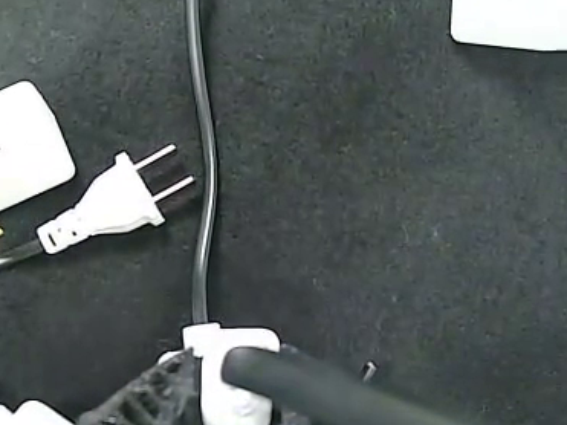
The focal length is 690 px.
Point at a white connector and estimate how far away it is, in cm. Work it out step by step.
Pixel: (119, 205)
Opposite edges: (105, 171), (122, 233)
Size in the image = √((122 − 105)² + (233 − 171)²) = 64 px
True size ≈ 2.1 cm
Depth = focal length × true size / size in the image = 690 × 2.1 / 64 = 22.6 cm
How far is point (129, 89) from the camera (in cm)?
23.8
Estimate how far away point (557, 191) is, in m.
0.235
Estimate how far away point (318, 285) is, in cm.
22.8
